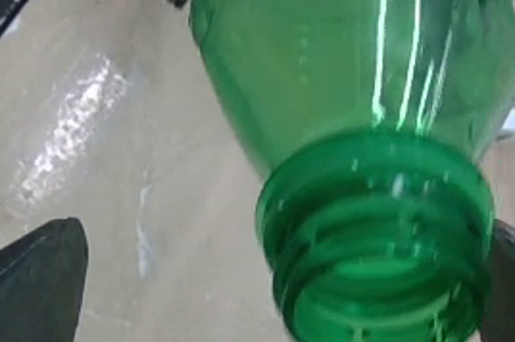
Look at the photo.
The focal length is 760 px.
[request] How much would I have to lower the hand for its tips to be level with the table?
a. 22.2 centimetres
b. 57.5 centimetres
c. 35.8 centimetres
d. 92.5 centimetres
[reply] a
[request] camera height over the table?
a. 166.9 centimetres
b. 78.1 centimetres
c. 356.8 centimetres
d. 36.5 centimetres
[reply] d
